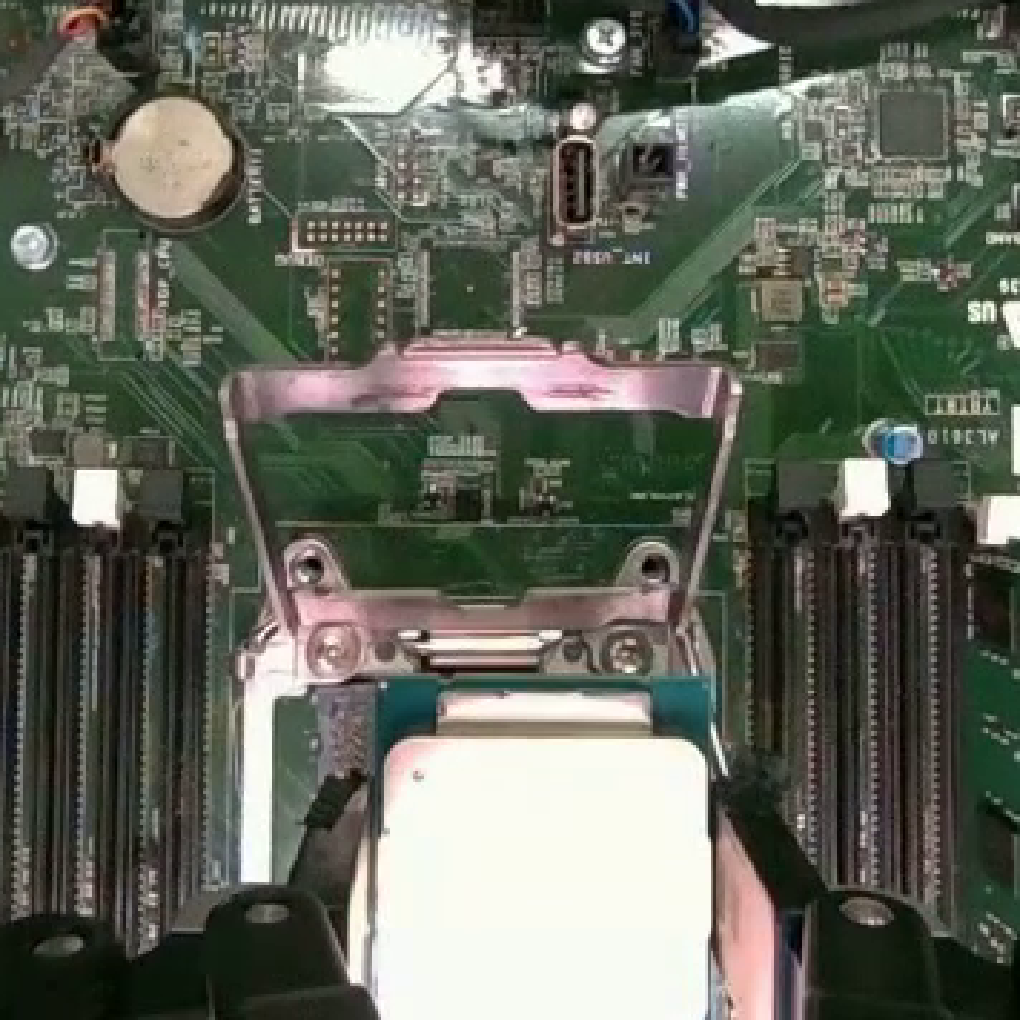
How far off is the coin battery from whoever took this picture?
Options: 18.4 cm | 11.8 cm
18.4 cm
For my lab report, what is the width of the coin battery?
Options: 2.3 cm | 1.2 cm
2.3 cm
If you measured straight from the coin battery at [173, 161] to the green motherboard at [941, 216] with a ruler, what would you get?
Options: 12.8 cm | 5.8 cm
12.8 cm
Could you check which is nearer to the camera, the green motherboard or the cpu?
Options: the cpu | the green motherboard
the cpu
